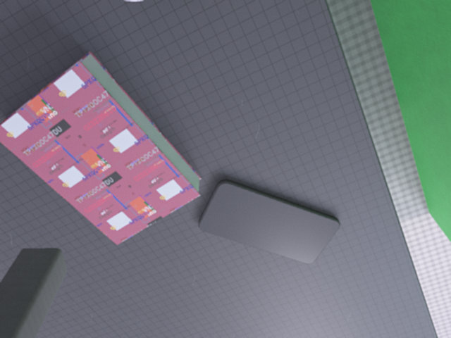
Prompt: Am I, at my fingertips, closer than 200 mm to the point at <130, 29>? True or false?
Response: false

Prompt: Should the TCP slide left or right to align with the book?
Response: left

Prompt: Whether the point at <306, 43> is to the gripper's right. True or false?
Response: true

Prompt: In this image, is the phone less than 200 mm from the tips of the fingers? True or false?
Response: false

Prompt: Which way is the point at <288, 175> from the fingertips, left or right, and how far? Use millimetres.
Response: right 64 mm

